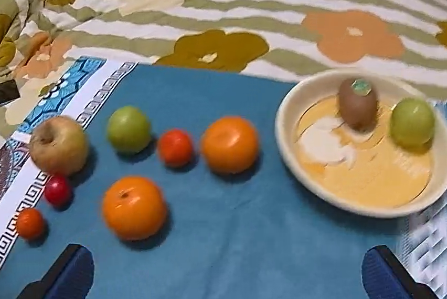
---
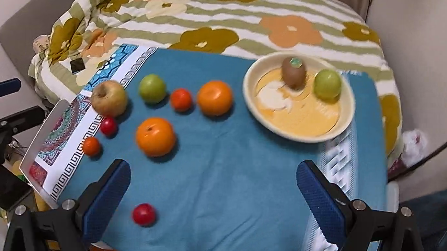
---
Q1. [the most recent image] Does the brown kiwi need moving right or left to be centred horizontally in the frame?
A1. Left

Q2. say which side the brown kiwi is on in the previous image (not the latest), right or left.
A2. Right

